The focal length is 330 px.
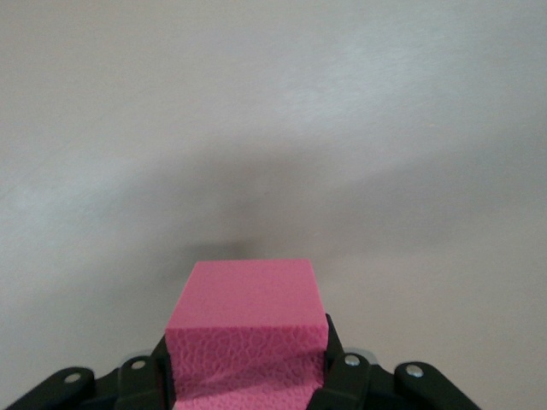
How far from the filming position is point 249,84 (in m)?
0.261

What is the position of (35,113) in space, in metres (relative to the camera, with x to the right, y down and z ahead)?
(-0.200, -0.078, 0.273)

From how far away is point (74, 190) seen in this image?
0.940 ft

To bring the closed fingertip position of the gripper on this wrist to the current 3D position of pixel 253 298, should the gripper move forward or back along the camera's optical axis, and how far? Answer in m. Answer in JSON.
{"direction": "back", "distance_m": 0.027}

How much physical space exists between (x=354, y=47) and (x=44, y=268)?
1.093ft

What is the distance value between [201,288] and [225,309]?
0.082 ft

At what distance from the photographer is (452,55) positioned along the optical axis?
25.0 cm

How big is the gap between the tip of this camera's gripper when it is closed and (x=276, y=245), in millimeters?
129

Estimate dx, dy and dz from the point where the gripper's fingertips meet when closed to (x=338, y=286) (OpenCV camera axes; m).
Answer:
(0.067, 0.012, 0.132)

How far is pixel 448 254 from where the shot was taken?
0.936ft

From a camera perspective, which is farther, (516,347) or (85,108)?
(516,347)

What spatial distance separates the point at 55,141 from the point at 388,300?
0.321 meters

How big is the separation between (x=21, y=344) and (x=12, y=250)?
9.8 cm

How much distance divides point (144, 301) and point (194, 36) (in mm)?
234

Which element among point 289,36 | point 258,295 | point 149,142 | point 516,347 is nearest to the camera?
point 258,295

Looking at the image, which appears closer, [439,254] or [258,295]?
[258,295]

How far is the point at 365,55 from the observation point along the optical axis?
0.253m

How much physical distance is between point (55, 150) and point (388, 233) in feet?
0.962

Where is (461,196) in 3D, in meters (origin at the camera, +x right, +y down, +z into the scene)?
(0.155, -0.008, 0.274)

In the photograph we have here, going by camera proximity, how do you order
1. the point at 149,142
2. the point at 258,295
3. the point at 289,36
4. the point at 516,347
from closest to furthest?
1. the point at 258,295
2. the point at 289,36
3. the point at 149,142
4. the point at 516,347

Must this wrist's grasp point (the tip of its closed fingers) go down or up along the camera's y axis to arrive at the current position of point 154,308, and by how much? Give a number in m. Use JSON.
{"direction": "down", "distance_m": 0.036}

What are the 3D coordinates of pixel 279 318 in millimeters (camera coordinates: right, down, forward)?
(1, 41, 122)

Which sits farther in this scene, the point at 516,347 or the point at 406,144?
the point at 516,347

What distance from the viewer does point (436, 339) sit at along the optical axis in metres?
0.303

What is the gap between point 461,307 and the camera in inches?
11.63

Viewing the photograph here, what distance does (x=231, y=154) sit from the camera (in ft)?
0.899

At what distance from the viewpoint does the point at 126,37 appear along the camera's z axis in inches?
10.09
